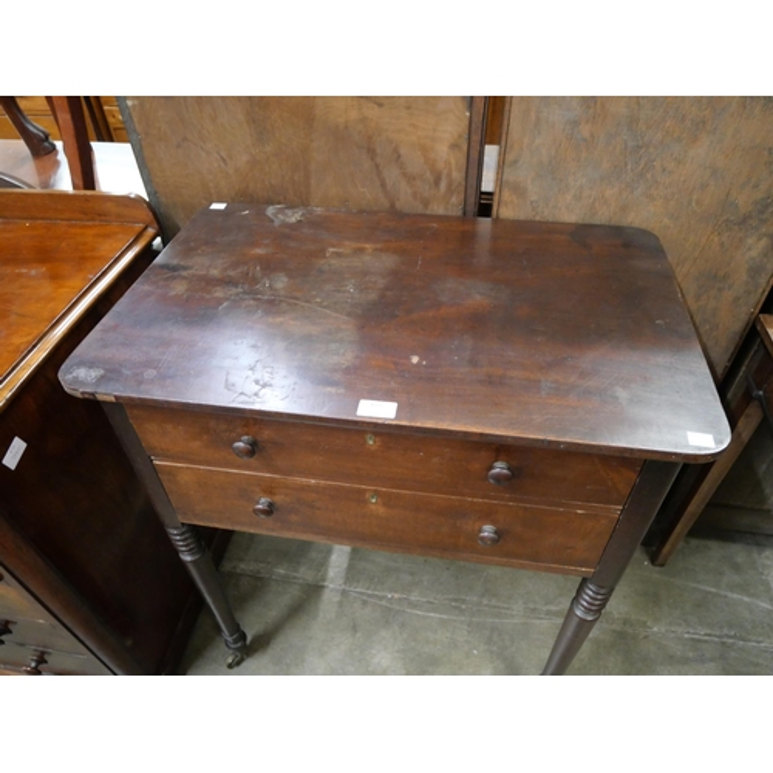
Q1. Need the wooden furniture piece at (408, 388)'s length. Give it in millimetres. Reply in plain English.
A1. The maximum extent of the wooden furniture piece at (408, 388) is roughly 800 millimetres.

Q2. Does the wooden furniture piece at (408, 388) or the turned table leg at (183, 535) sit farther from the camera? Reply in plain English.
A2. Out of the wooden furniture piece at (408, 388) and the turned table leg at (183, 535), the one further from the camera is the turned table leg.

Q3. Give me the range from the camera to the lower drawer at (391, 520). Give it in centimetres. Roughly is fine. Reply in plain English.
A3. The camera sees the lower drawer at (391, 520) at a depth of 93 centimetres.

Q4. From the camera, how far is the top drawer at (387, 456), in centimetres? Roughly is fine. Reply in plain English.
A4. From where the picture was taken, the top drawer at (387, 456) is about 85 centimetres away.

